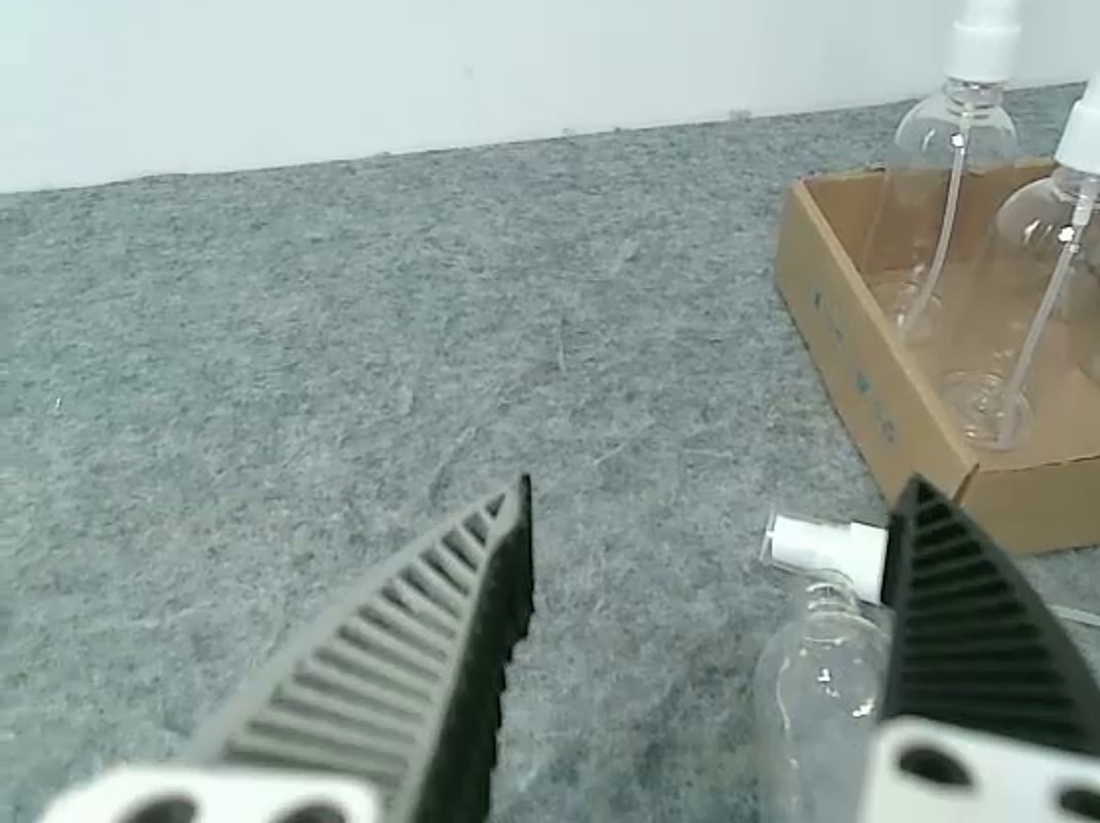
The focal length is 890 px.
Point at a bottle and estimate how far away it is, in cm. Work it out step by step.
Location: (954, 141)
Endpoints: (904, 120), (1007, 169)
Apparent size = √((1007 - 904)² + (169 - 120)²) = 114 px
True size ≈ 3.7 cm
Depth = focal length · true size / apparent size = 890 · 3.7 / 114 = 28.9 cm
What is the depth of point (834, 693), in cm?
23.4
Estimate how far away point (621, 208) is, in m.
0.375
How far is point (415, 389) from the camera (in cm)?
30.1
